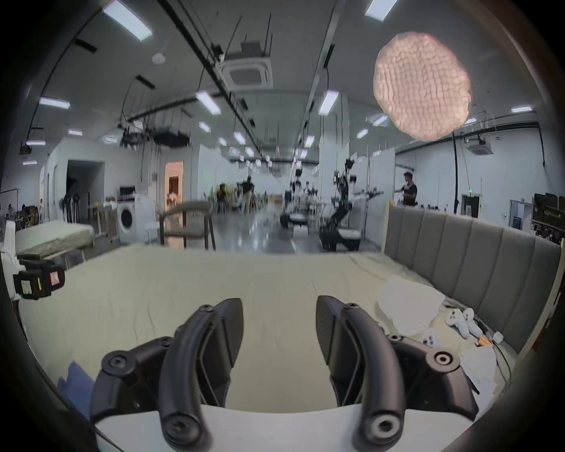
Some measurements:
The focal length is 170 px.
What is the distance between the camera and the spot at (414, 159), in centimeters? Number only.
688.7

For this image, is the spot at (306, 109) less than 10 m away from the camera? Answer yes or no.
Yes

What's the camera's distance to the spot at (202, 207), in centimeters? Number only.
194.9

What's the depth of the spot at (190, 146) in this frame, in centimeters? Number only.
634.2

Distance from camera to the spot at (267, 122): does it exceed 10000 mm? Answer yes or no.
No

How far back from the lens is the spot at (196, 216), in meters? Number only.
6.090

